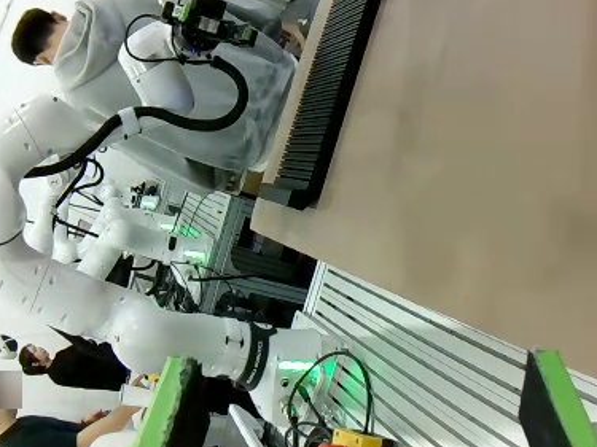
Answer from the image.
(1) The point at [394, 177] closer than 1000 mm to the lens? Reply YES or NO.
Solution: YES
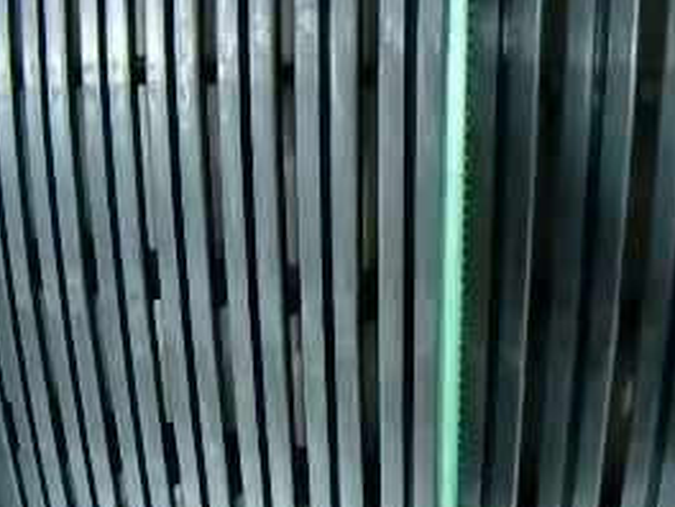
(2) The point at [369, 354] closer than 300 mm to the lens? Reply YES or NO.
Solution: YES
